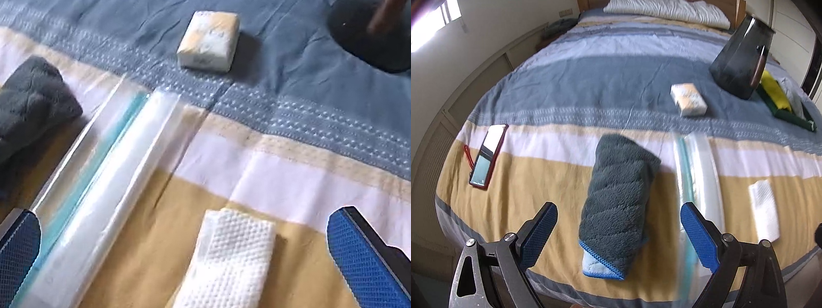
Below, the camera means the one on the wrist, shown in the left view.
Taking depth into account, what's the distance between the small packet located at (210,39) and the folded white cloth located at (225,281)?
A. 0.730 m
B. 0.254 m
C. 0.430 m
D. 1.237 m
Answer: B
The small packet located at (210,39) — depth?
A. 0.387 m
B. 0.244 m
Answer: A
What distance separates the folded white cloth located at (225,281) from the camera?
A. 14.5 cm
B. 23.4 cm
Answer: B
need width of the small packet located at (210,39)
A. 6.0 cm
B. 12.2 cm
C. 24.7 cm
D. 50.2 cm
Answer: A
